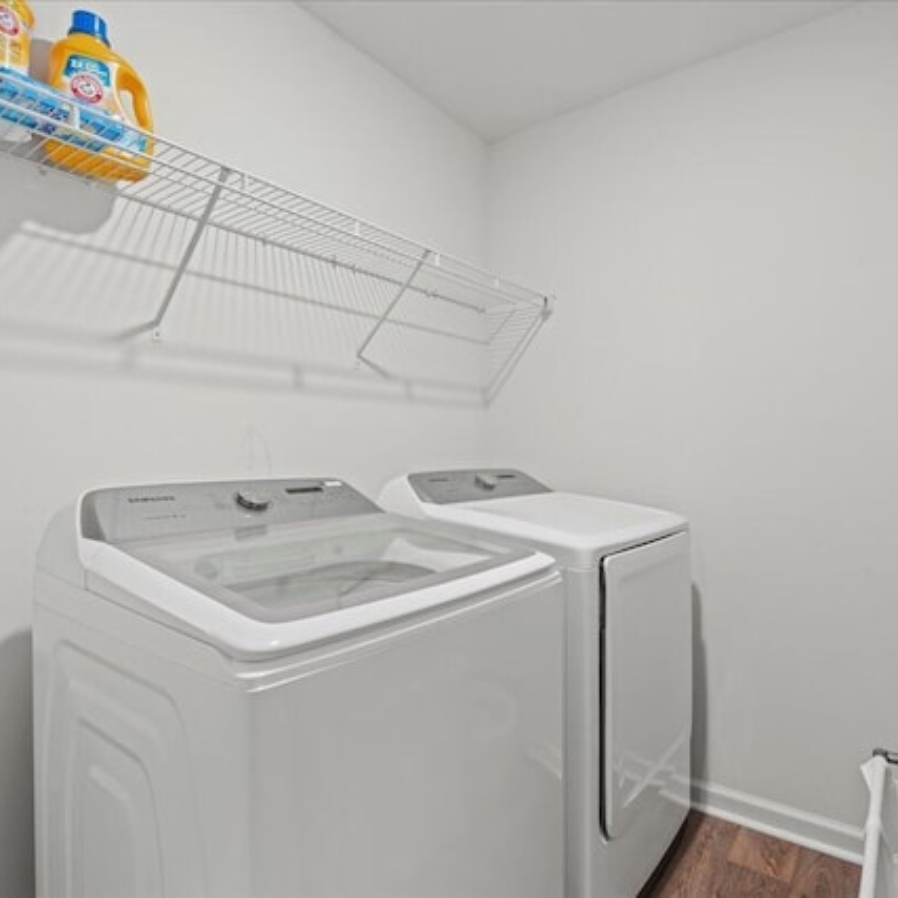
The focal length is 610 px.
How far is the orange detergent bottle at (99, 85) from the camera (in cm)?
127.4
